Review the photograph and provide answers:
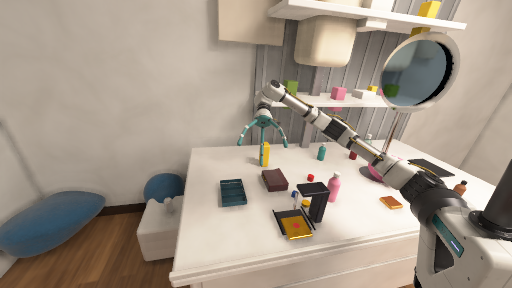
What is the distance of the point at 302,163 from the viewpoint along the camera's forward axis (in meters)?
1.500

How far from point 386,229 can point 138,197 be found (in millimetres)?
2058

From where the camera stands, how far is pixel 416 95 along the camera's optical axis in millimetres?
1060

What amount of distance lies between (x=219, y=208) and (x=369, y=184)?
102.5 cm

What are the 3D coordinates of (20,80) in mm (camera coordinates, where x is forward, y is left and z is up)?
(1286, 1607, 433)

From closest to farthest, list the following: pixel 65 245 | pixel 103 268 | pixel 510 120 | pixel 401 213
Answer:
pixel 401 213 → pixel 103 268 → pixel 65 245 → pixel 510 120

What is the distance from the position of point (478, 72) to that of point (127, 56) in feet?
11.864

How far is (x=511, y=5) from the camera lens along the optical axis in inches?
75.06

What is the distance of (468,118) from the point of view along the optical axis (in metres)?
2.496

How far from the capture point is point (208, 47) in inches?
57.36

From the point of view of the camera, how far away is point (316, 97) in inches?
59.11

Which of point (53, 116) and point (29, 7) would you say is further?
point (53, 116)

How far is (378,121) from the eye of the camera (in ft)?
6.808

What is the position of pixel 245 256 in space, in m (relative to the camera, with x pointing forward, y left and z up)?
(0.784, 0.044, -0.467)

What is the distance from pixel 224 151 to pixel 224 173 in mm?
324

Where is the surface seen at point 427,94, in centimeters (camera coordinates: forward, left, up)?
(100.7, -91.6, 26.4)

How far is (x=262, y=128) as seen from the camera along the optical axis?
0.828 meters

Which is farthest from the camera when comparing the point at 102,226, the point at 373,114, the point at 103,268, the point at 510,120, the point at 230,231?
the point at 510,120

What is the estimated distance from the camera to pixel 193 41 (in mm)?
1417

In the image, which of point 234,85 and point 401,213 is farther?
point 234,85

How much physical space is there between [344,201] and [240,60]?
129.3 centimetres

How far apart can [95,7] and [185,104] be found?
31.36 inches
